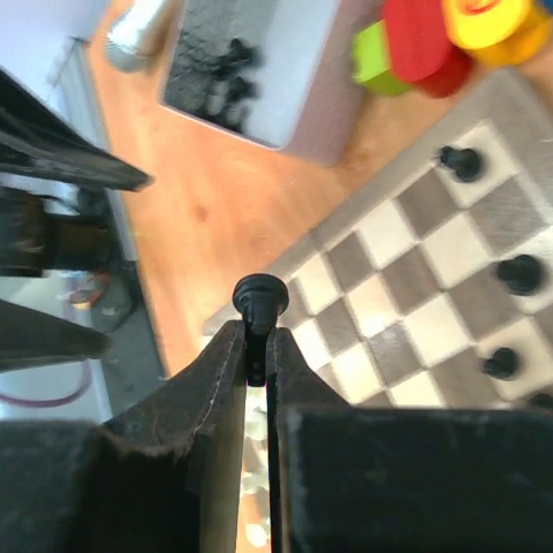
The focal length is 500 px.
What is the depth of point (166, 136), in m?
0.501
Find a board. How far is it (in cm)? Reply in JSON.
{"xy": [399, 317], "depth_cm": 27.7}
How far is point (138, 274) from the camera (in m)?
0.526
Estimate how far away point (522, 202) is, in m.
0.234
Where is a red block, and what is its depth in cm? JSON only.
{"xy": [430, 62], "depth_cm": 26.3}
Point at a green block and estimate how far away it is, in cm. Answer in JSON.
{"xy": [372, 60], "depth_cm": 29.0}
